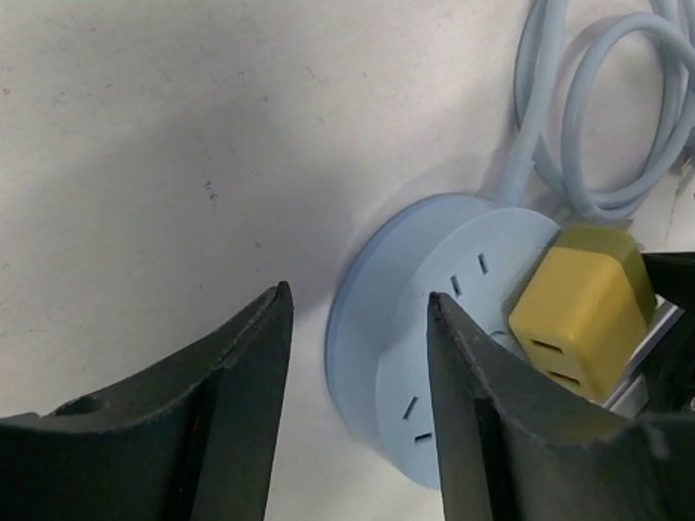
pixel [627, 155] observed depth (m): 0.264
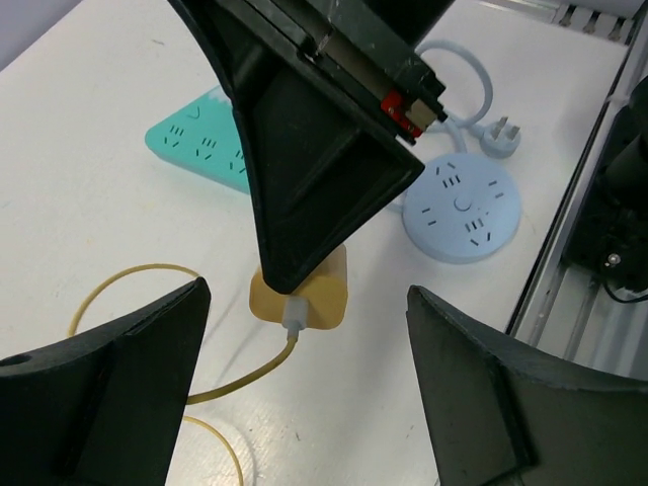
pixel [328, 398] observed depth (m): 0.333
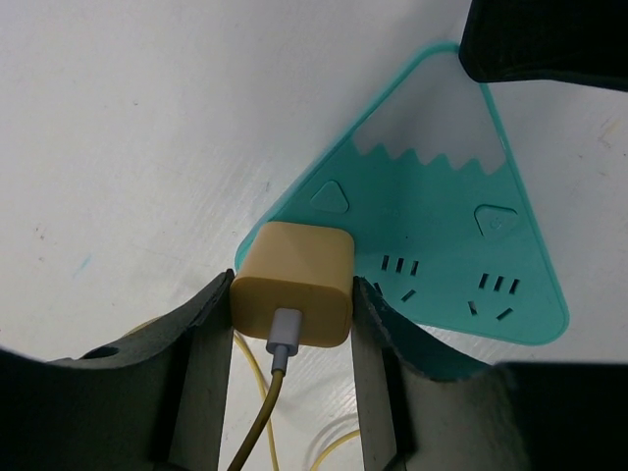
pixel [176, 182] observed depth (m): 0.208
